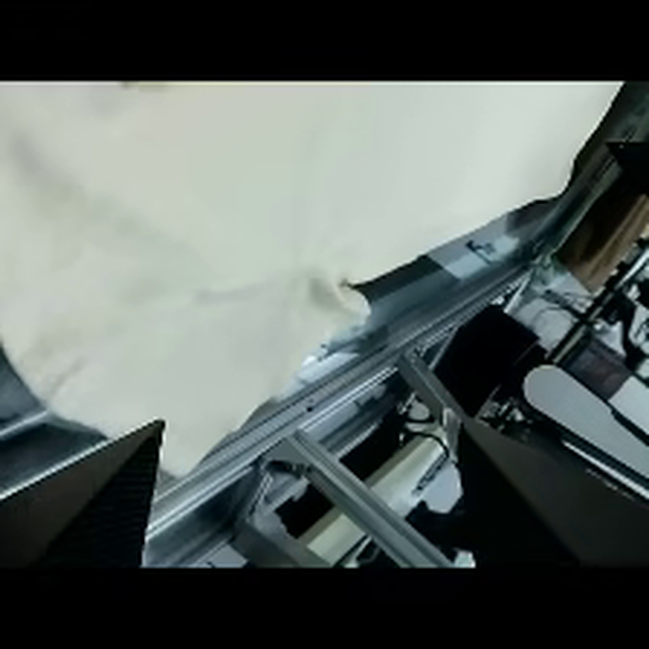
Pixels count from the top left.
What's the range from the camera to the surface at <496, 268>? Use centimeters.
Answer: About 80.6 cm.
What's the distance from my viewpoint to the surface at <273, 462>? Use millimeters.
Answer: About 524 mm.
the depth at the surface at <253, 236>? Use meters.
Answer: About 0.331 m.
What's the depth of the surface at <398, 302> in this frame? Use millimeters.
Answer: About 594 mm.
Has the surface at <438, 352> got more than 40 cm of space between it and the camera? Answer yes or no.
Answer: Yes.
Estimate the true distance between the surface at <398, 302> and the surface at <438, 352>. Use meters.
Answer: About 0.199 m.
